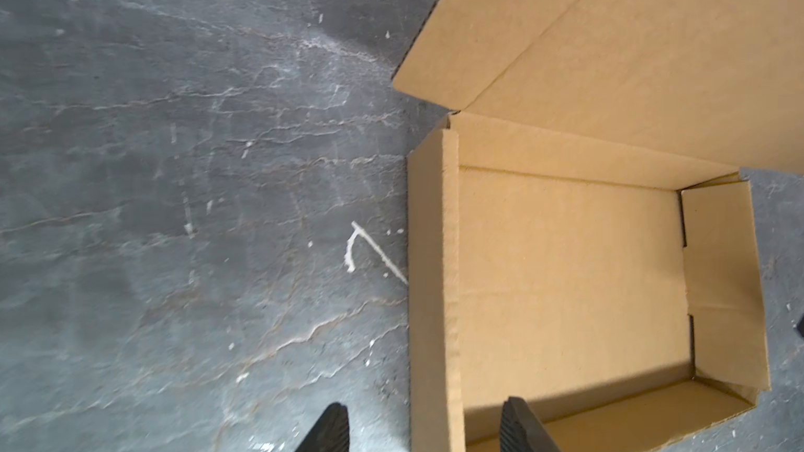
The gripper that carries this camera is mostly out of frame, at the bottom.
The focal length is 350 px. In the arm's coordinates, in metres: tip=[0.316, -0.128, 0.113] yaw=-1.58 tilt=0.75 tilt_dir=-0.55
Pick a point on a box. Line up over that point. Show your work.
Box: pixel (634, 63)
Spot straight below the gripper: (338, 358)
Offset right in the picture: about 0.066 m
Offset up in the picture: about 0.103 m
Picture right, in the arm's axes = (cos(yaw), sin(yaw)) = (cos(-1.58), sin(-1.58)) = (-0.009, -1.000)
Picture up, in the arm's axes = (-sin(yaw), cos(yaw)) = (1.000, -0.009)
Move = offset right * picture right + offset up * picture up = 0.066 * (-0.009, -1.000) + 0.103 * (1.000, -0.009) = (0.102, -0.067) m
Target = tip + move = (0.316, -0.128) + (0.102, -0.067) = (0.418, -0.195) m
Distance to move = sqrt(0.102^2 + (-0.067)^2) = 0.122 m
Lined up to begin with (within 0.02 m)? 0.122 >= 0.02, so no
